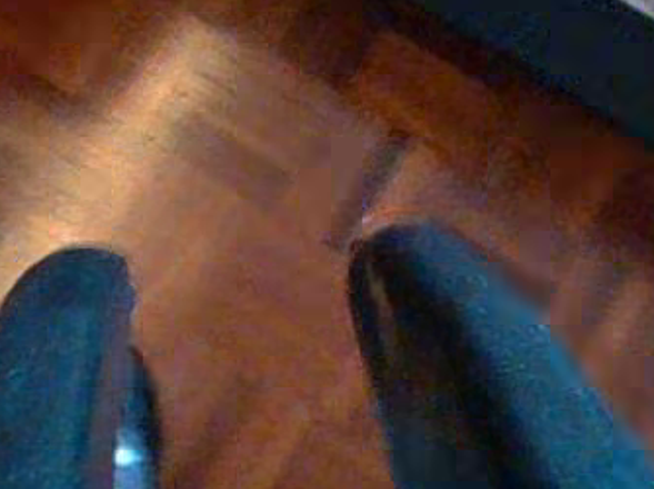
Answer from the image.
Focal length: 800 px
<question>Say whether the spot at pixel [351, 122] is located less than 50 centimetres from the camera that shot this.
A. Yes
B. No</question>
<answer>B</answer>
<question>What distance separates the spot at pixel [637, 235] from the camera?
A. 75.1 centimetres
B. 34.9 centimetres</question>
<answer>A</answer>
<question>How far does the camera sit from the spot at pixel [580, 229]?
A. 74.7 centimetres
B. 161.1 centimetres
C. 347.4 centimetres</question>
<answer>A</answer>
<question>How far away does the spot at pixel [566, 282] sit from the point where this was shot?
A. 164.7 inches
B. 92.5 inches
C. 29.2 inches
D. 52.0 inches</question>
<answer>C</answer>
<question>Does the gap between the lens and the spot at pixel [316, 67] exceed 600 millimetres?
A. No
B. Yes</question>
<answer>B</answer>
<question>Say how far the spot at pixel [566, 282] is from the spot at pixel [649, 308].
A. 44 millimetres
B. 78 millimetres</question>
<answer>B</answer>
